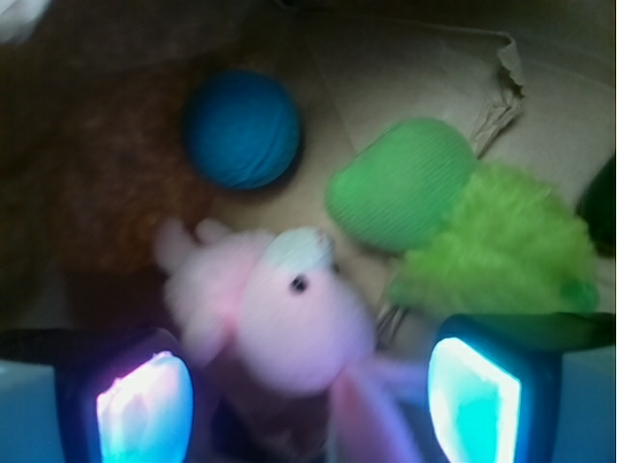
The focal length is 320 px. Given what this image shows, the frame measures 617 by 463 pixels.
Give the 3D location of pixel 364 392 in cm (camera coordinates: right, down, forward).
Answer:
(1.5, 3.4, 6.7)

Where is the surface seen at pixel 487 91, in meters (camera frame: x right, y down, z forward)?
(0.062, -0.047, 0.098)

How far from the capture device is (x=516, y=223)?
2.54 inches

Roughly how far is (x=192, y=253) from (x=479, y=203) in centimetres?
8.1

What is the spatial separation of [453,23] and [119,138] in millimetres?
124

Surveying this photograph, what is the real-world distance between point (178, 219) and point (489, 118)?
0.384 feet

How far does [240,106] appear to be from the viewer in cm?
10.0

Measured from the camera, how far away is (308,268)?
77 mm

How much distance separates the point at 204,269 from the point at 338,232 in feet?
0.157

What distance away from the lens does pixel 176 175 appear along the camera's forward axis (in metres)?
0.127

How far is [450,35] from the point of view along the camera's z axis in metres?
0.103

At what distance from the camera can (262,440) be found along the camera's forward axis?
109mm

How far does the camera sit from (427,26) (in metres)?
0.107

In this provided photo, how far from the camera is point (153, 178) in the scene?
0.399ft

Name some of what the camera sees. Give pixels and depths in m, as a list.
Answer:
- green toy (401, 183): 0.072 m
- bunny (280, 328): 0.076 m
- blue ball (242, 128): 0.099 m
